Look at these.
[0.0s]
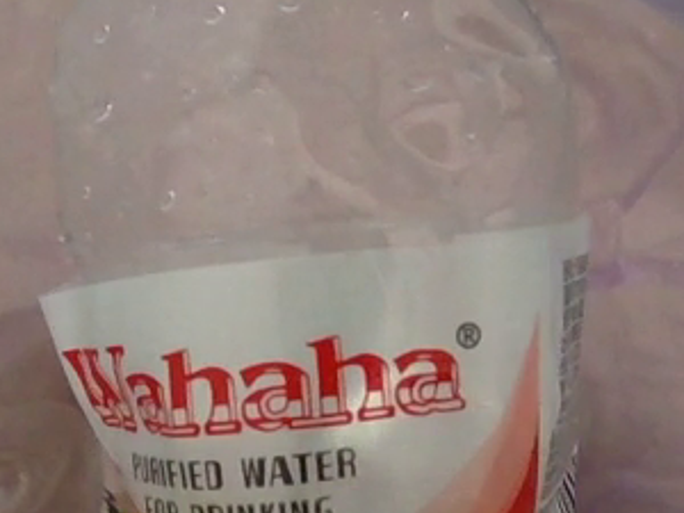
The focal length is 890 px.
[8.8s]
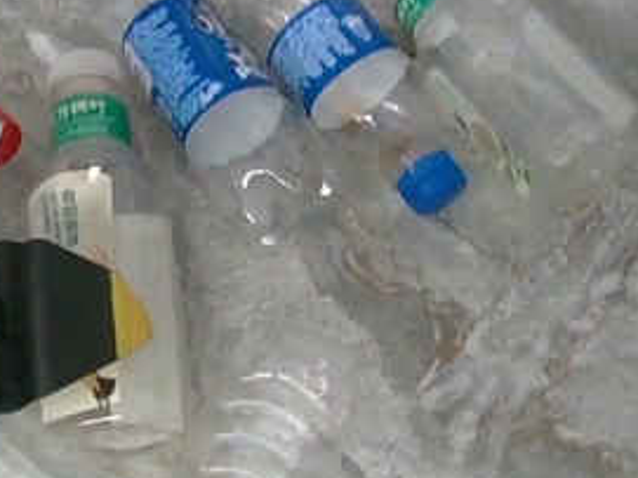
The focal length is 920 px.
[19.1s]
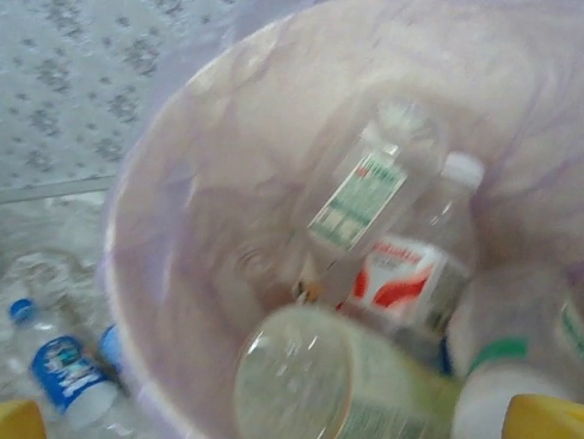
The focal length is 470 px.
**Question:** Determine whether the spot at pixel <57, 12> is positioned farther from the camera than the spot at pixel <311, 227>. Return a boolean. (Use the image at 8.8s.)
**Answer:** True

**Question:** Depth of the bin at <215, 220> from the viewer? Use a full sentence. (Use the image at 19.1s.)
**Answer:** The bin at <215, 220> appears at a camera distance of 28.4 cm.

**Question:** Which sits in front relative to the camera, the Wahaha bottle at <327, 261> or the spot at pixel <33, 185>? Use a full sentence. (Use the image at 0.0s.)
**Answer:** Between the Wahaha bottle at <327, 261> and the spot at pixel <33, 185>, the one that comes first in depth is the Wahaha bottle at <327, 261>.

